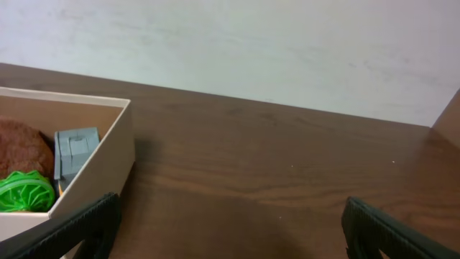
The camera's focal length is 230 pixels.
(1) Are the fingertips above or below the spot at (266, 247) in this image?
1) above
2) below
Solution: 1
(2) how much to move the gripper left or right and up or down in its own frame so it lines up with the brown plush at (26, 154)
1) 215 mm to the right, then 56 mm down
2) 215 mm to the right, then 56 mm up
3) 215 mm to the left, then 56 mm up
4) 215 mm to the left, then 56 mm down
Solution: 4
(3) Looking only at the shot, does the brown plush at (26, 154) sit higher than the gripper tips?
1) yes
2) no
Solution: 1
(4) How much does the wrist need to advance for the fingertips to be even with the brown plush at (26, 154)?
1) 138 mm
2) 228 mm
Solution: 1
